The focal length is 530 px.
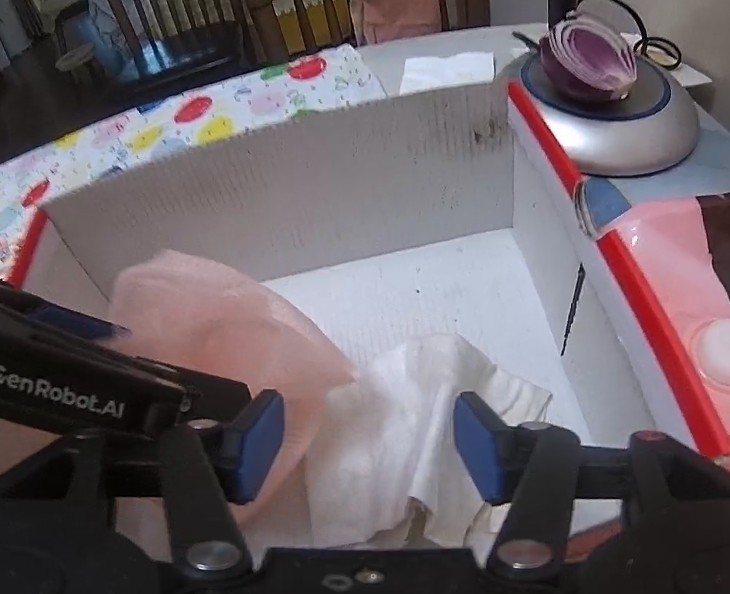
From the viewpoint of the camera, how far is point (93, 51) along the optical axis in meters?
2.545

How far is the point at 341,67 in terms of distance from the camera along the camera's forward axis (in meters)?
0.486

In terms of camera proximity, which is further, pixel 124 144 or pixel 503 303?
pixel 124 144

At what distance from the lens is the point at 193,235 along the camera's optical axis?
29.2 centimetres

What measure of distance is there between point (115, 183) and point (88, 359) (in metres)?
0.176

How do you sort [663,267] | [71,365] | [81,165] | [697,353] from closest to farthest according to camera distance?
[71,365] → [697,353] → [663,267] → [81,165]

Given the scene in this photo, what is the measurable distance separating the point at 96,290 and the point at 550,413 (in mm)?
276

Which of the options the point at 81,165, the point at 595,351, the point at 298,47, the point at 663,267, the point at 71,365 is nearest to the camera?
the point at 71,365

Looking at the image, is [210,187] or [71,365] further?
[210,187]

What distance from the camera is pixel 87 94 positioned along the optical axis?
8.061ft

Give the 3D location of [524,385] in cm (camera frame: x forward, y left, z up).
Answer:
(24.2, -7.6, -4.2)

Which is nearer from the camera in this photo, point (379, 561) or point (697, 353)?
point (379, 561)

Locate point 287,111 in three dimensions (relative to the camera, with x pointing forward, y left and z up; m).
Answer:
(0.457, 0.071, 0.168)

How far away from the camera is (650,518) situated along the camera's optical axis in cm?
6.3

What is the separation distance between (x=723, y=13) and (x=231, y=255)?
0.462 metres

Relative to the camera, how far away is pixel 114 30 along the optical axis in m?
2.037

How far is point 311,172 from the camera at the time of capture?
0.893 ft

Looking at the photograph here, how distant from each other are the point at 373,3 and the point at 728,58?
0.658 metres

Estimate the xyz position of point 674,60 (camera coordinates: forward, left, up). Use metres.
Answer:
(0.415, -0.303, 0.229)

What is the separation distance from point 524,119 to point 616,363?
0.394ft

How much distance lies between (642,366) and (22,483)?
0.560ft

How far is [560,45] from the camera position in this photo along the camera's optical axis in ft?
1.026

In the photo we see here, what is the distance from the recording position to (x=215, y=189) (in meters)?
0.272
